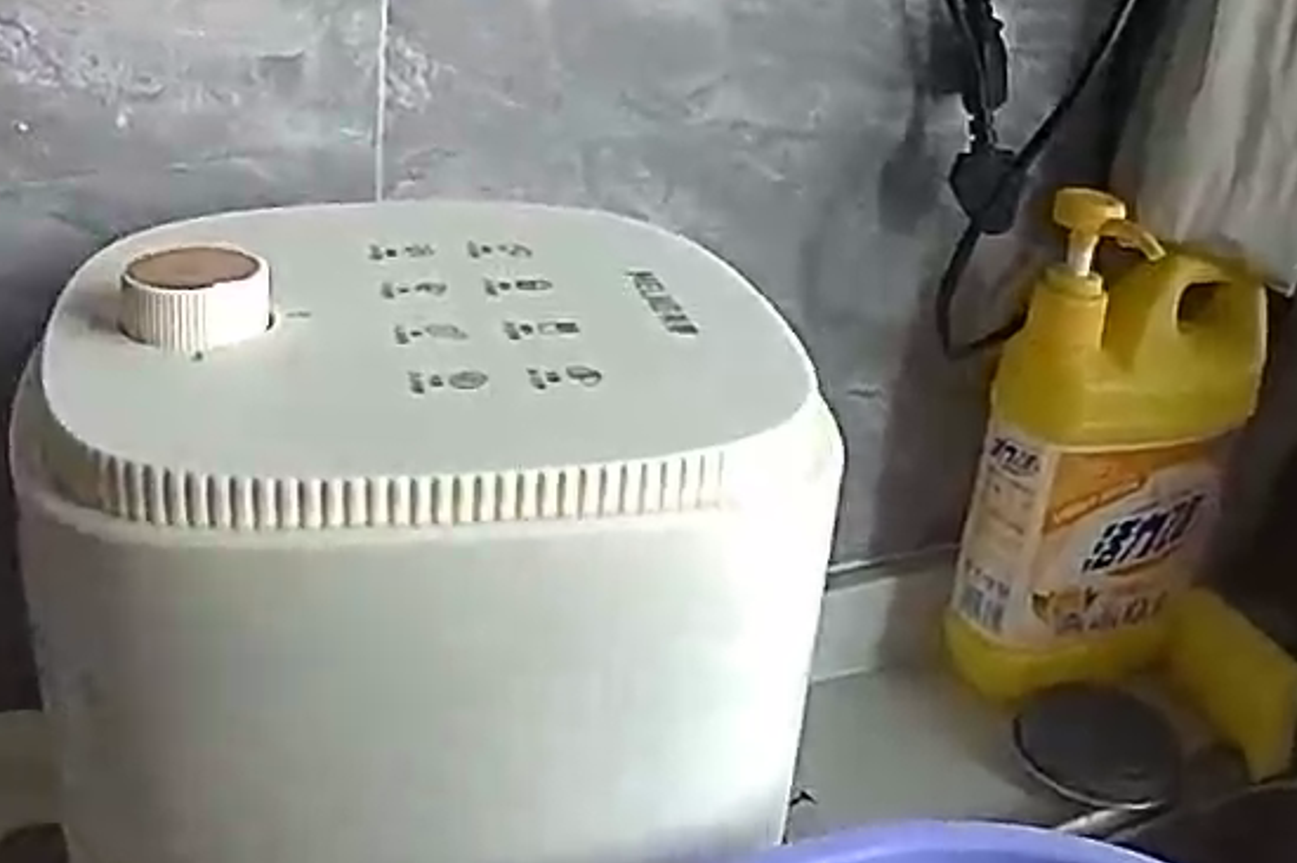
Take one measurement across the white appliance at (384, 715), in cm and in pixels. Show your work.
True size ≈ 18.4 cm
Endpoints: (47, 736), (807, 690)
Size in pixels = √((807 − 47)² + (736 − 690)²) = 761 px
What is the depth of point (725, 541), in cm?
31.6
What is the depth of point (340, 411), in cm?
30.6
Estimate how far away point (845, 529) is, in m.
0.666
